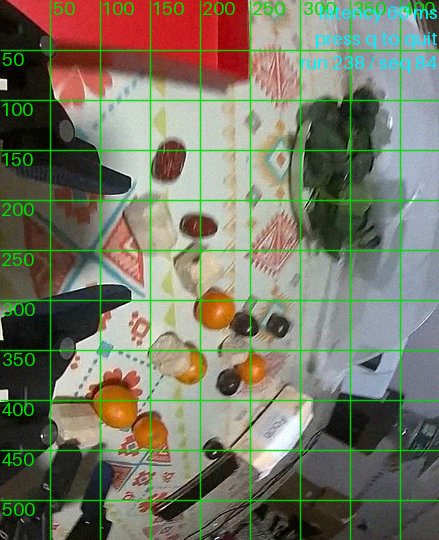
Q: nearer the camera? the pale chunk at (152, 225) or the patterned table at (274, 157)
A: The pale chunk.
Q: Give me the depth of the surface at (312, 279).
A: 41.2 cm.
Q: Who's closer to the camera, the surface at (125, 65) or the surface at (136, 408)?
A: The surface at (125, 65).
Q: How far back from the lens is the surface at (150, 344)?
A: 23.8 cm.
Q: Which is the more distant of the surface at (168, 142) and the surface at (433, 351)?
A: The surface at (433, 351).
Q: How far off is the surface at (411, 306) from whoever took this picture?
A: 42.9 cm.
